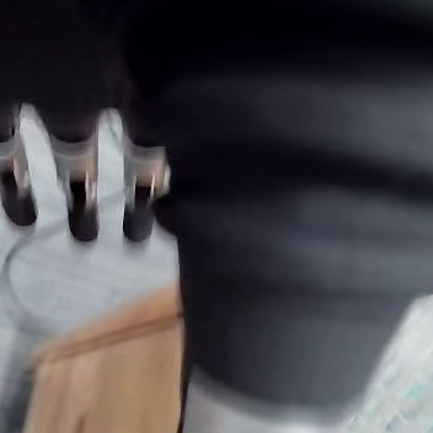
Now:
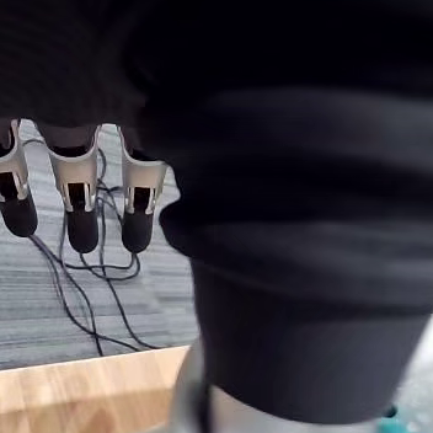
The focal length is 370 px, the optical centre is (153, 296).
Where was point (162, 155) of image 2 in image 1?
on the gripper
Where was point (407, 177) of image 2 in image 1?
on the gripper
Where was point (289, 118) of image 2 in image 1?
on the gripper
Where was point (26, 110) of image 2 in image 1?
on the gripper
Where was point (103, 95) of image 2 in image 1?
on the gripper
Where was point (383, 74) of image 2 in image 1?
on the gripper
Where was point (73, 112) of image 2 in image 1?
on the gripper
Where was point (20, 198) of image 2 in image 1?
on the gripper
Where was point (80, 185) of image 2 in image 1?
on the gripper
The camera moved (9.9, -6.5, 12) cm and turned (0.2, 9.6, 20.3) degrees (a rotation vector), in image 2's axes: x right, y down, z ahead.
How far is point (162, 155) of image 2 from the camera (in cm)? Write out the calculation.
Match in image 1: it moves with the camera, so can't triangulate
Depth ≈ 5.4 cm
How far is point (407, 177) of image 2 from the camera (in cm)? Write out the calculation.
Match in image 1: it moves with the camera, so can't triangulate
Depth ≈ 4.1 cm
